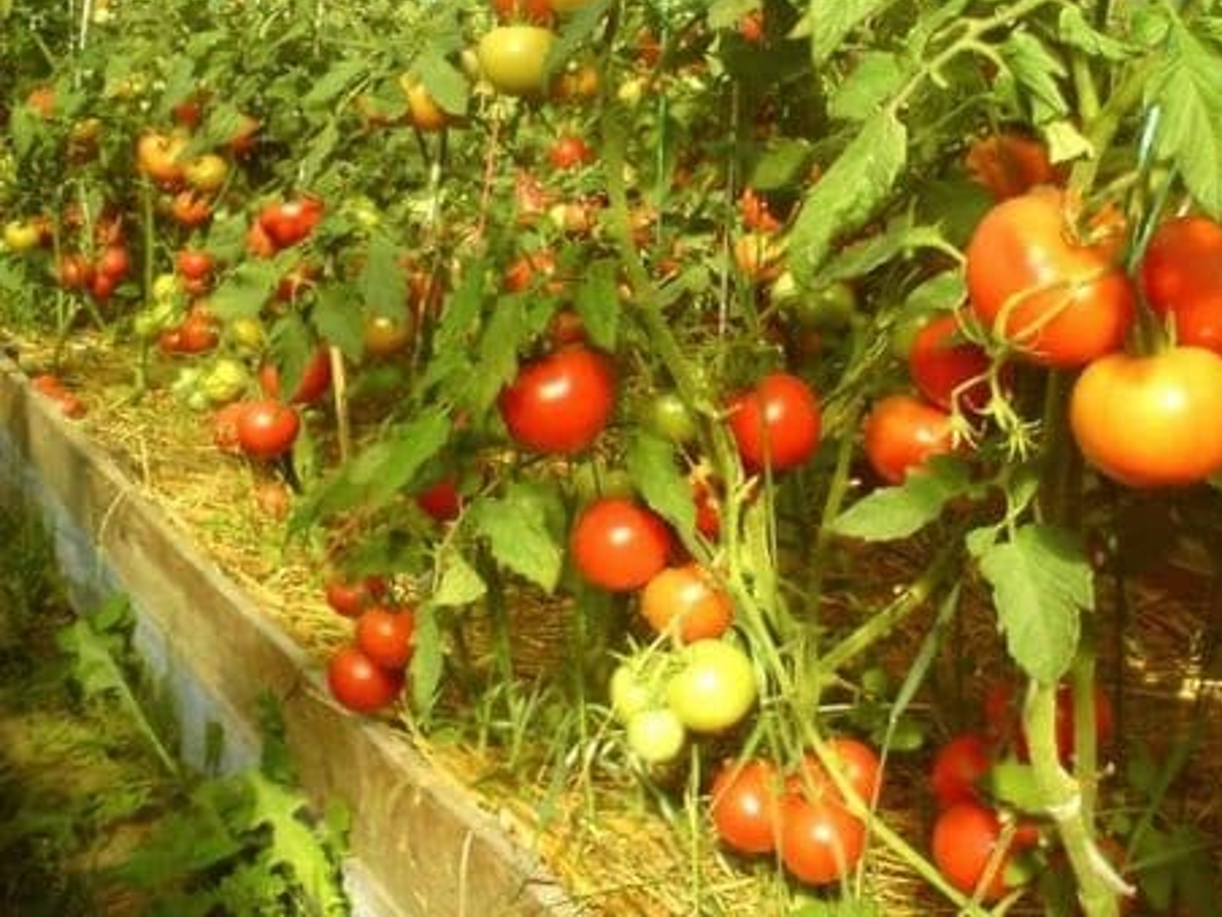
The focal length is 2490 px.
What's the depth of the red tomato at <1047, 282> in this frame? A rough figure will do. 113 centimetres
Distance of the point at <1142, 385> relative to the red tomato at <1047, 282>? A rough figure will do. 7 centimetres
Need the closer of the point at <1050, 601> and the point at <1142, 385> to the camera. the point at <1142, 385>
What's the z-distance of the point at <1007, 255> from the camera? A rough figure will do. 115 centimetres
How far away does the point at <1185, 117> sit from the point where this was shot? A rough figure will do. 108 centimetres
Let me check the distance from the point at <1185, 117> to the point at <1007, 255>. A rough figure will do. 11 centimetres
